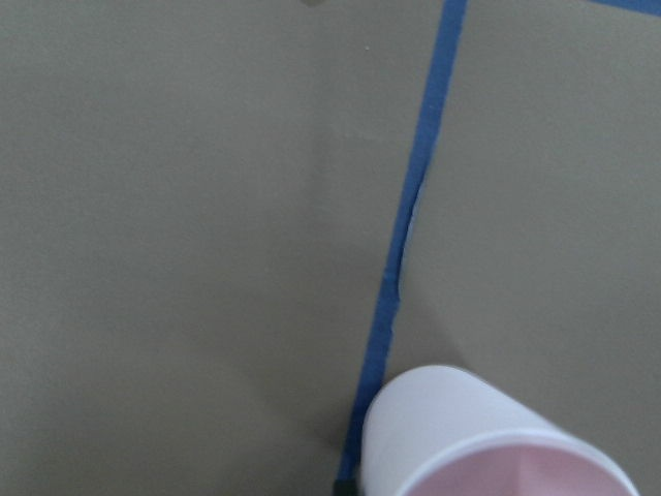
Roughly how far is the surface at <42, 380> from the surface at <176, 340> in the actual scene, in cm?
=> About 5.8 centimeters.
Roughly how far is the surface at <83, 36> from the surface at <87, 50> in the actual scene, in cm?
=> About 0.6 centimeters.
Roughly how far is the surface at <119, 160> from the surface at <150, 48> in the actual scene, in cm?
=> About 4.8 centimeters.
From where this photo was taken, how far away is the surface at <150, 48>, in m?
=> That's 0.196 meters.
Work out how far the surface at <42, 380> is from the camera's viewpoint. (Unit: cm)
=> The depth is 20.0 centimeters.
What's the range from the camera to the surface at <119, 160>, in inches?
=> Maybe 7.8 inches.
